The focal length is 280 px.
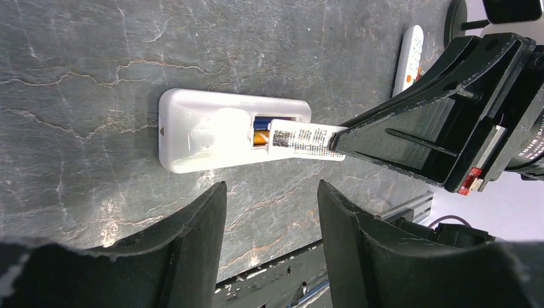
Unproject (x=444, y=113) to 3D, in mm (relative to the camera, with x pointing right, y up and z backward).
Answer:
(112, 27, -182)

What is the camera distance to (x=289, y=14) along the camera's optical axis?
22.6cm

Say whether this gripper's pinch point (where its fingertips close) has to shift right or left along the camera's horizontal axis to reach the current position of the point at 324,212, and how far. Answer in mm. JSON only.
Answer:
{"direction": "right", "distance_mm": 24}

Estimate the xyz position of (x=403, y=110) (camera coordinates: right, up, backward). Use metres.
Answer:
(0.083, 0.029, -0.178)

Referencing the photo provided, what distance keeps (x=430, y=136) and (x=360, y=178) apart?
0.207 m

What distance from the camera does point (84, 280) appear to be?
4.2 centimetres

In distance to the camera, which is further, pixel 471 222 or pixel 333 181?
pixel 471 222

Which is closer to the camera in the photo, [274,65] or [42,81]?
[42,81]

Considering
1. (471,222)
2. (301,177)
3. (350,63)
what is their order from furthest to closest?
1. (471,222)
2. (350,63)
3. (301,177)

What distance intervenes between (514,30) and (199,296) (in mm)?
249

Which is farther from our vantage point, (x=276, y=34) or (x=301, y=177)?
(x=301, y=177)

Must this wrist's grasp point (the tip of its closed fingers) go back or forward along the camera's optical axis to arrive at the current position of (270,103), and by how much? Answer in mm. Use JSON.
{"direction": "forward", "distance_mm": 53}

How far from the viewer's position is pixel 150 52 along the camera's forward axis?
0.498 ft

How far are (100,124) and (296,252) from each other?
0.755 feet

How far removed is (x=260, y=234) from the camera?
0.814 ft

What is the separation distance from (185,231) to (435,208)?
841 millimetres

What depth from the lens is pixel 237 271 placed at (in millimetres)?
236

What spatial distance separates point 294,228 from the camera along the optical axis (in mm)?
288

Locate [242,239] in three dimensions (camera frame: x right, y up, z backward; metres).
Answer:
(-0.028, -0.072, -0.233)

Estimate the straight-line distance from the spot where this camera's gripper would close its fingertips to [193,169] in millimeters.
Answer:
51

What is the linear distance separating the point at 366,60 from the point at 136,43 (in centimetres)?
27.5

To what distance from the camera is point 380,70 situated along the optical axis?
37.4cm

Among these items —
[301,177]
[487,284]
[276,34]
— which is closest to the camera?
[487,284]

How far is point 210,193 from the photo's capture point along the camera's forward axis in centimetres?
12.5

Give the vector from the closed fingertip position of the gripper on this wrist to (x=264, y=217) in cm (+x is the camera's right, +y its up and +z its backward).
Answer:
(-0.8, -3.7, -10.0)

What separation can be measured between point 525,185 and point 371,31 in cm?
59.1

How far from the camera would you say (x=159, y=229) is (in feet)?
0.280
